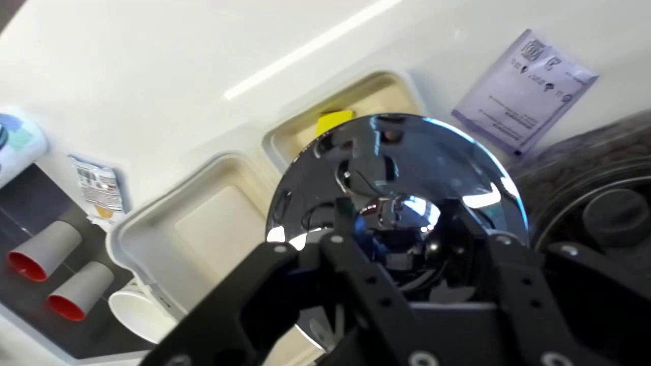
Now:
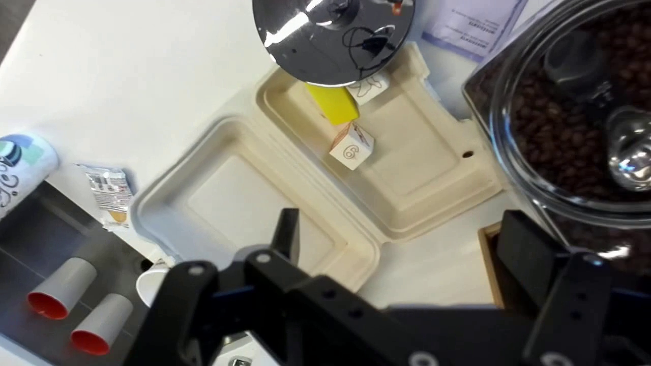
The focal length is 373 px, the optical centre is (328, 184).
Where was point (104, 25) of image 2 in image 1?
[112, 28]
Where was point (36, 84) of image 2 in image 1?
[33, 70]
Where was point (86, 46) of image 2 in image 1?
[90, 44]
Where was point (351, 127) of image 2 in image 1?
hidden
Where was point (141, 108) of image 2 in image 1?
[141, 116]
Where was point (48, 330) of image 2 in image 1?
[25, 287]
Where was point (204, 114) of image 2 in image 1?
[206, 136]
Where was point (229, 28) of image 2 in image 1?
[246, 60]
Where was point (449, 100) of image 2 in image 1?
hidden
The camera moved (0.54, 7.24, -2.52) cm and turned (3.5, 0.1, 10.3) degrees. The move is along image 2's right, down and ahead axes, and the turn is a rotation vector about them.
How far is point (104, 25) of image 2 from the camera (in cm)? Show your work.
In image 1: (112, 28)
Lens distortion: small
Corrected for the turn = (112, 28) rotated by (-3.5, -0.1, -10.3) degrees = (94, 94)
Disparity in y = 94 - 25 = 69 px
Pixels from centre = 94 - 184 = -90 px
Depth = (focal length × move down - pixels from centre × move ahead) / disparity = (373 × 7.24 - (-90) × (-2.52)) / 69 = (2700.52 - 226.8) / 69 = 2473.72 / 69 = 35.9 cm
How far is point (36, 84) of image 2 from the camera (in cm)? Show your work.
In image 1: (33, 70)
Lens distortion: small
Corrected for the turn = (33, 70) rotated by (-3.5, -0.1, -10.3) degrees = (22, 148)
Disparity in y = 148 - 84 = 64 px
Pixels from centre = 148 - 184 = -36 px
Depth = (focal length × move down - pixels from centre × move ahead) / disparity = (373 × 7.24 - (-36) × (-2.52)) / 64 = (2700.52 - 90.72) / 64 = 2609.8 / 64 = 40.8 cm
